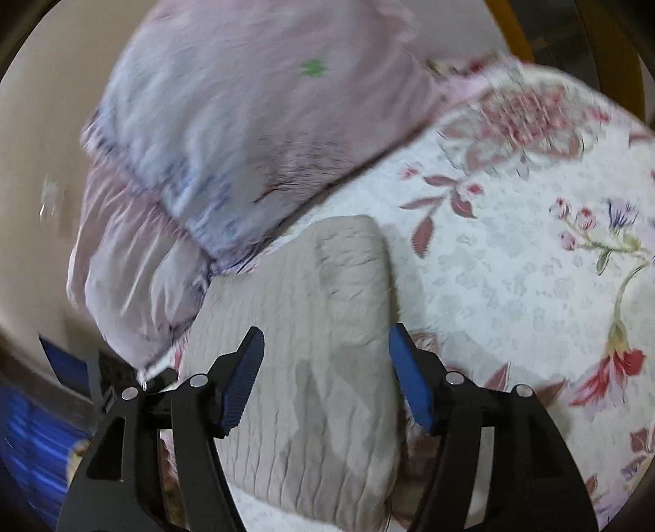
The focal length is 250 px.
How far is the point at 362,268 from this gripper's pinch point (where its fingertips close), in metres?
0.057

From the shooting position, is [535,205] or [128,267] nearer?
[535,205]

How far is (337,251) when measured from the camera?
0.187 m

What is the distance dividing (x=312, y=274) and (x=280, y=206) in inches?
5.86

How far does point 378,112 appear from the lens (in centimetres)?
22.2

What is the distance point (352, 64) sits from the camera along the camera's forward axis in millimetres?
184

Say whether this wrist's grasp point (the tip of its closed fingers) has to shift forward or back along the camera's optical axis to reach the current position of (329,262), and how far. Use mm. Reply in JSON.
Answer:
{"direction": "forward", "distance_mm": 57}

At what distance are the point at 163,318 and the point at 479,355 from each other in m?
0.487

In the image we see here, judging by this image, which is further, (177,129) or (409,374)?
(177,129)

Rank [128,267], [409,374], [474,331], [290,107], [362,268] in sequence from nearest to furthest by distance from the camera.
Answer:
[409,374] < [474,331] < [362,268] < [290,107] < [128,267]

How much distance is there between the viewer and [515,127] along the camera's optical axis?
158mm

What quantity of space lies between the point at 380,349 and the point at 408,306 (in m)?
0.045

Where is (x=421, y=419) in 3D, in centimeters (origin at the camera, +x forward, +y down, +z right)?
(6.9, 5.1, 3.2)

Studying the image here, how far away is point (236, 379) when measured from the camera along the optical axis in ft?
0.261

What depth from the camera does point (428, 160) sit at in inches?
8.51

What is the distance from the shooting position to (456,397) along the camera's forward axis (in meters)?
0.064

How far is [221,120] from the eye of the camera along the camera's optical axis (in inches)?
8.63

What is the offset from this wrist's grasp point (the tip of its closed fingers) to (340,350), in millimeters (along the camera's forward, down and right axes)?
(15, 13, 8)

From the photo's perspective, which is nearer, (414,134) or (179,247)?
(414,134)

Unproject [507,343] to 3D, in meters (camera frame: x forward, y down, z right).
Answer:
(0.105, 0.042, 0.097)

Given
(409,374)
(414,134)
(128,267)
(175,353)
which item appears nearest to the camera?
(409,374)

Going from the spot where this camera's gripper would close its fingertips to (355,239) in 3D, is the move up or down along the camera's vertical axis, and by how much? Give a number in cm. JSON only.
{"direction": "up", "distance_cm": 5.7}

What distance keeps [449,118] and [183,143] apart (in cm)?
30.9

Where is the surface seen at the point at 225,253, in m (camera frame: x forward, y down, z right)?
(0.354, -0.019, -0.150)

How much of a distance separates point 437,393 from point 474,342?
0.070 meters

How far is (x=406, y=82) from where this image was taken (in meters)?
0.210

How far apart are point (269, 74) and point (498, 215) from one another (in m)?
0.237
